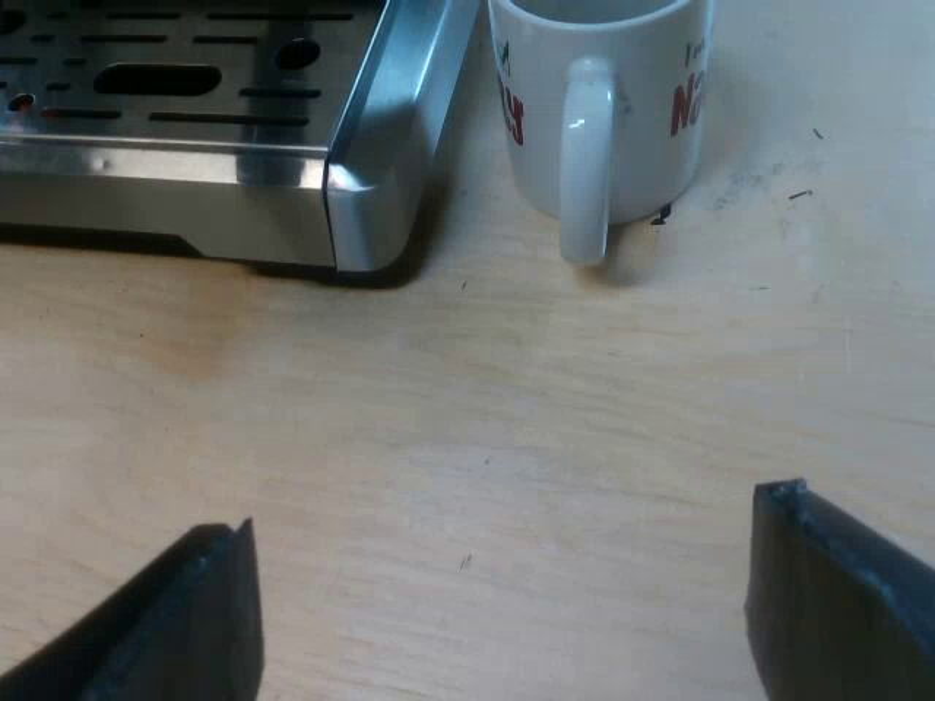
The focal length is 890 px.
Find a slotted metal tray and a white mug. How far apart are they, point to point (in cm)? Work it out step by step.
Slotted metal tray: pixel (145, 81), depth ≈ 37.4 cm
White mug: pixel (602, 110), depth ≈ 28.9 cm
Difference across the image ≈ 18.2 cm
Depth difference = 37.4 - 28.9 = 8.5 cm
Total distance = √(difference across the image² + depth difference²) = √(18.2² + 8.5²) = 20.1 cm
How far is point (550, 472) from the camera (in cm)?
31.0
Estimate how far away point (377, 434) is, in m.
0.326
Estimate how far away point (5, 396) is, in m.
0.356
